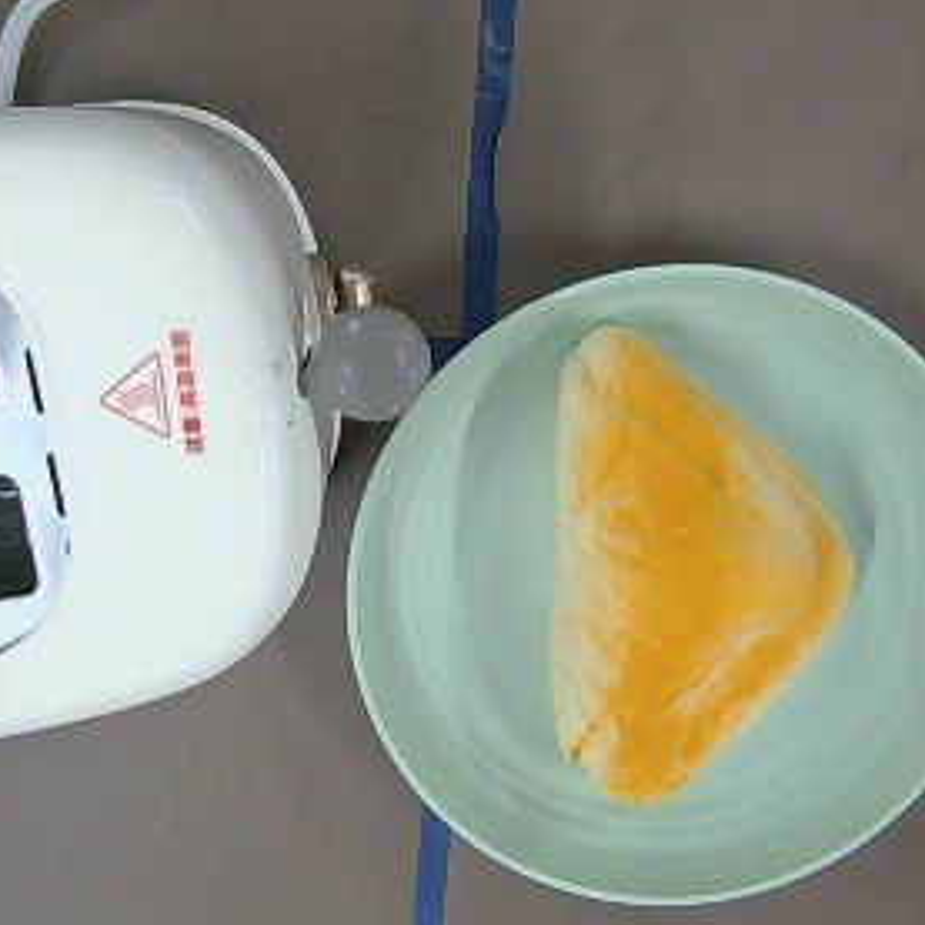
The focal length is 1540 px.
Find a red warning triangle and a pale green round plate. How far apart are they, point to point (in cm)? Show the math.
Red warning triangle: at (138, 399), depth ≈ 30.9 cm
Pale green round plate: at (455, 529), depth ≈ 47.5 cm
Offset in the image plane ≈ 7.7 cm
Depth offset = 47.5 − 30.9 = 16.6 cm
Distance = √(offset in the image plane² + depth offset²) = √(7.7² + 16.6²) = 18.3 cm
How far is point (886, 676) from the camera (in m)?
0.49
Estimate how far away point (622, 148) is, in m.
0.46
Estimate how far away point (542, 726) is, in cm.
48.7
